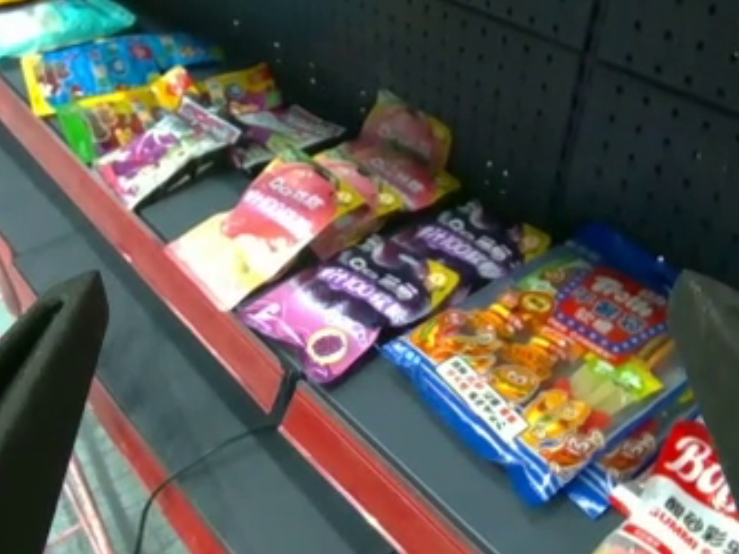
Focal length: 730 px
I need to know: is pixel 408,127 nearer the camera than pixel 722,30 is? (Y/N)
N
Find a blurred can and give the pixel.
no blurred can in view
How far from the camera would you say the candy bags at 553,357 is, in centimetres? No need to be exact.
53 centimeters
